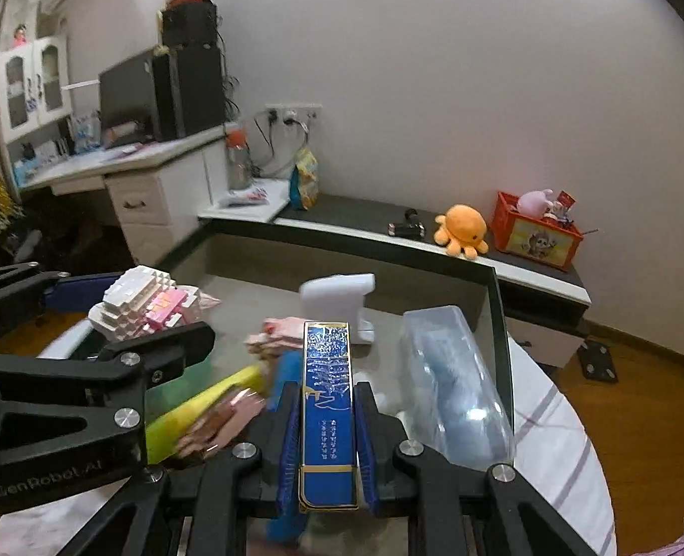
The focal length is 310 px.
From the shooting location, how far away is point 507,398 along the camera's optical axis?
0.143 metres

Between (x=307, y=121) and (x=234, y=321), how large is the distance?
1113mm

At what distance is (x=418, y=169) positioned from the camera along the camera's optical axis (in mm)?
1137

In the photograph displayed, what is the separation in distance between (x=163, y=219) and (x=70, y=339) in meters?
0.819

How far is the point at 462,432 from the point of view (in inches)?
3.98

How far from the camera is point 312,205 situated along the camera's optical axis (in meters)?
1.196

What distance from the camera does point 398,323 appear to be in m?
0.258

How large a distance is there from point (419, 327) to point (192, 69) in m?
1.220

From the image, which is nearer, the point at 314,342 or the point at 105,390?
the point at 105,390

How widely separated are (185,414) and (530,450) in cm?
22.7

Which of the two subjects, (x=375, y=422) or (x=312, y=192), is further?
(x=312, y=192)

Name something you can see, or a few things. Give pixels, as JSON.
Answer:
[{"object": "clear plastic container", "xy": [456, 387]}]

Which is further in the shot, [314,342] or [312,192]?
[312,192]

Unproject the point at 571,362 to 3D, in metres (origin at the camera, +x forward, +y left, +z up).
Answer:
(1.101, -1.068, -0.346)

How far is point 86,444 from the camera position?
4.4 centimetres

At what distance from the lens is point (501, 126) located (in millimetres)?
938

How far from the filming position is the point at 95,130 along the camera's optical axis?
130.1 centimetres

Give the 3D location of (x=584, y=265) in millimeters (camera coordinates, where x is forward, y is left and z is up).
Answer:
(1104, -1120, 98)
